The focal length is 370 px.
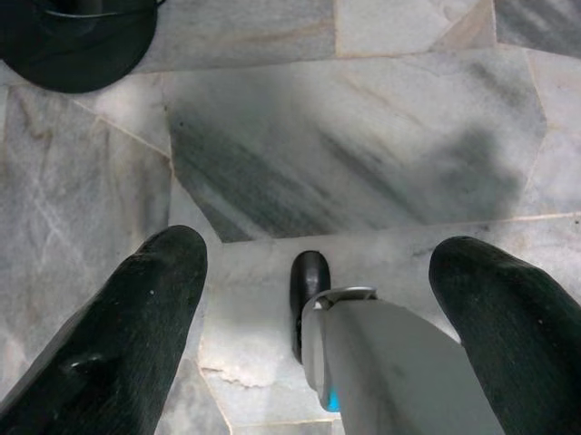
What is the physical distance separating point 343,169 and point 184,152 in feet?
0.94

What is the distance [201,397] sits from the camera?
0.63 meters

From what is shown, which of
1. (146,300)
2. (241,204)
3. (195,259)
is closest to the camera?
(146,300)

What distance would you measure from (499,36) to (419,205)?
0.35 metres

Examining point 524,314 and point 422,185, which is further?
point 422,185

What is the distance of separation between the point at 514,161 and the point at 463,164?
0.10 m

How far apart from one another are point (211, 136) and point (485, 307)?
24.90 inches

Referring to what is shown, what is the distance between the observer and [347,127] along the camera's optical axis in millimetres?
664

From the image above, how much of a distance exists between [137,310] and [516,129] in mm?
767

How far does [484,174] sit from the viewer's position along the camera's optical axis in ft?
2.18

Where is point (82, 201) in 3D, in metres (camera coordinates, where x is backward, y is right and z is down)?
(-0.655, -0.381, -0.029)

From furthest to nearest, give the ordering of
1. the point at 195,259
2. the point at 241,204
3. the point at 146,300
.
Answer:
1. the point at 241,204
2. the point at 195,259
3. the point at 146,300

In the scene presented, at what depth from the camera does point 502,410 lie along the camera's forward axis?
7.3cm

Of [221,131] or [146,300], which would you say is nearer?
[146,300]

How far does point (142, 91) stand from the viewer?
2.170 feet

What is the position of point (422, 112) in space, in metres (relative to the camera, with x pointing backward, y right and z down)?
(-0.668, 0.232, -0.191)

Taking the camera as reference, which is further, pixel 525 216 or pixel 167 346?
pixel 525 216

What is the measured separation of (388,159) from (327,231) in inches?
6.77

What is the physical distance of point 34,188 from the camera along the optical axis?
25.66 inches

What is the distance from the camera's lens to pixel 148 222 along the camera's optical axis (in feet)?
2.14

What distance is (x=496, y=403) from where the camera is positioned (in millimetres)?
75

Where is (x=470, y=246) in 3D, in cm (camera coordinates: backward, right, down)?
(-9.0, 4.3, 0.7)

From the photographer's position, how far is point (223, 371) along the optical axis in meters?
0.63
